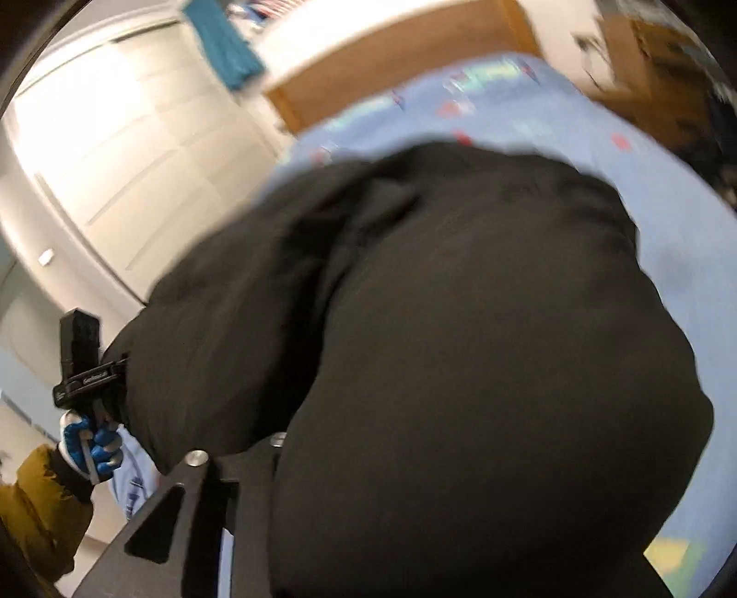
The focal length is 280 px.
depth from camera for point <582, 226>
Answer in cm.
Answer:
8.7 cm
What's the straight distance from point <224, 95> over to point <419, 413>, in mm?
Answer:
2154 mm
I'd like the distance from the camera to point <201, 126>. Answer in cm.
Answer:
115.7 cm
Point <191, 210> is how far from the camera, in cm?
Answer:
115.7 cm
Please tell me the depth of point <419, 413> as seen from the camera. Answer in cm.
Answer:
6.8 cm
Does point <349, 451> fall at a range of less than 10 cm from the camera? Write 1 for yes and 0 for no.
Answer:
1
